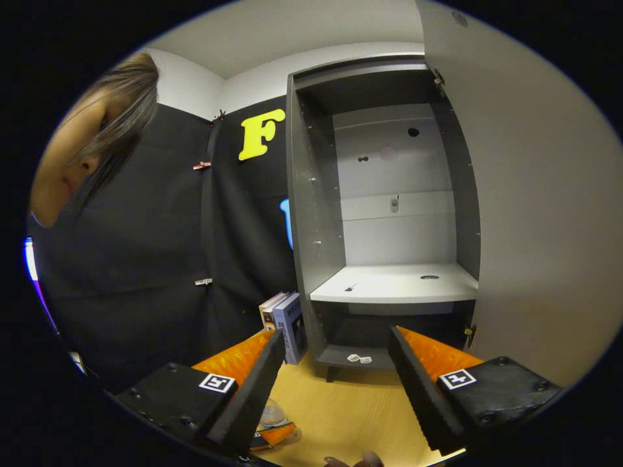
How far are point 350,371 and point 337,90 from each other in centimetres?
85.0

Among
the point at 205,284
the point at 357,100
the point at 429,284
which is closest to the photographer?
the point at 429,284

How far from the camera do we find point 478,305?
0.249 metres

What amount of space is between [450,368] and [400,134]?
2.077ft

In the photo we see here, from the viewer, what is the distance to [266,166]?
2.983 feet

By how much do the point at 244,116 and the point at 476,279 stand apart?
1.326m

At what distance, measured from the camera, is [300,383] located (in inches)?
16.69

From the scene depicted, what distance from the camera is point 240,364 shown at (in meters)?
0.091

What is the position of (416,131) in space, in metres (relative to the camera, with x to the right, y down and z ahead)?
(0.298, -0.346, 0.487)

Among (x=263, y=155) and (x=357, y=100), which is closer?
(x=357, y=100)

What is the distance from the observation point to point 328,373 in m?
0.435

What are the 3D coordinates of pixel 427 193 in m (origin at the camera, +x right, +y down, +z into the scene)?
(0.311, -0.126, 0.494)

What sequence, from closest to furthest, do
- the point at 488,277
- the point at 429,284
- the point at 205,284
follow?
the point at 488,277 < the point at 429,284 < the point at 205,284

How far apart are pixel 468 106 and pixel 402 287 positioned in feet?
1.348

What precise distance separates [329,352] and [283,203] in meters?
0.664

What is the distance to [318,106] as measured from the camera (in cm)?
51.3

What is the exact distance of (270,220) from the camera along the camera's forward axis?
896mm

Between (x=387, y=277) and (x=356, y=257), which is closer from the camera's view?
(x=387, y=277)

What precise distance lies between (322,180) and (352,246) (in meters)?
0.234

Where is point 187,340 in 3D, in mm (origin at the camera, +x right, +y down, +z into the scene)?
(-649, 597, 789)

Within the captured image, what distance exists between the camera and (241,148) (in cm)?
97.2

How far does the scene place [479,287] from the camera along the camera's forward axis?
0.252 meters
